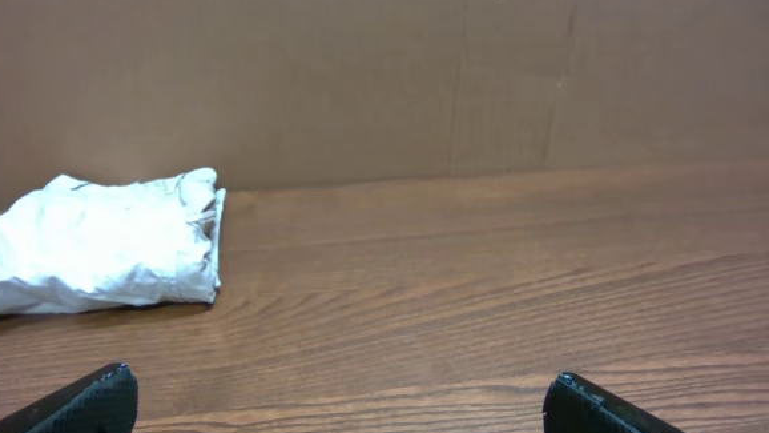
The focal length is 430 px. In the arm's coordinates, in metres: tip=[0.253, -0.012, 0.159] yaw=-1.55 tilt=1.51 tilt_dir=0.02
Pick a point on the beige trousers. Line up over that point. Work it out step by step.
Beige trousers: at (76, 248)
Where the gripper would land: below the image
Offset right in the image ≈ -0.255 m
Offset up in the image ≈ 0.282 m
Image right, in the arm's axes = (cos(yaw), sin(yaw)) = (cos(-1.55), sin(-1.55)) = (0.021, -1.000)
Image up, in the arm's axes = (-sin(yaw), cos(yaw)) = (1.000, 0.021)
Move = offset right × image right + offset up × image up = -0.255 × (0.021, -1.000) + 0.282 × (1.000, 0.021) = (0.277, 0.261) m
New position = tip + move = (0.253, -0.012) + (0.277, 0.261) = (0.530, 0.249) m
Distance to move = √(0.277² + 0.261²) = 0.381 m
Already lined up (within 0.02 m)? 0.381 ≥ 0.02, so no
